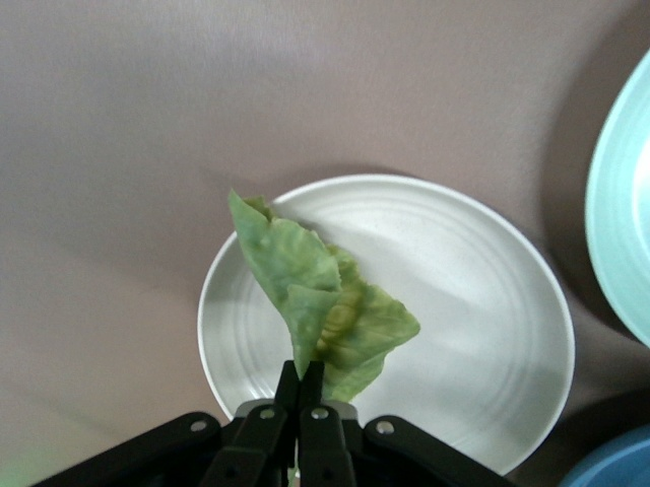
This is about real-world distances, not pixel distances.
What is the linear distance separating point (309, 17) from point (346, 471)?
0.624 ft

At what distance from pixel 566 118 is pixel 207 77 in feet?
0.582

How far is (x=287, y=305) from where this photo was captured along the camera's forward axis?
0.156m

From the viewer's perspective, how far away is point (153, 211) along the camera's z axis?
0.776 ft

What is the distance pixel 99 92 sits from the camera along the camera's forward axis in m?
0.220

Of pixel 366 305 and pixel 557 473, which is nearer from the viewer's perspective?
pixel 366 305

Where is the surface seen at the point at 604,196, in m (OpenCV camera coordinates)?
(0.118, -0.022, 0.166)

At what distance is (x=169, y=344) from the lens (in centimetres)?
26.5

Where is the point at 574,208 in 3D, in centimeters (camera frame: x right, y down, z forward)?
(12.0, -1.9, 19.0)

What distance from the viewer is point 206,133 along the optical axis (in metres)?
0.215

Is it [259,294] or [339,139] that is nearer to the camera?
[339,139]

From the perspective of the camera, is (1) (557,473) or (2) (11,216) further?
(2) (11,216)

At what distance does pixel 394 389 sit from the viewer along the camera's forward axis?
234 mm

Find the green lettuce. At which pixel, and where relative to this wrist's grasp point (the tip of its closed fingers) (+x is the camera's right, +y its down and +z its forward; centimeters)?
[325, 303], offset (0.9, -4.1, -1.3)

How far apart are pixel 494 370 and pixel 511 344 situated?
0.063 feet

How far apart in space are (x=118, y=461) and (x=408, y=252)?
0.153 metres

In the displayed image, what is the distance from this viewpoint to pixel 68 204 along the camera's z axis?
0.247 m

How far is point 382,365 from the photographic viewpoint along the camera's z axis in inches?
6.72
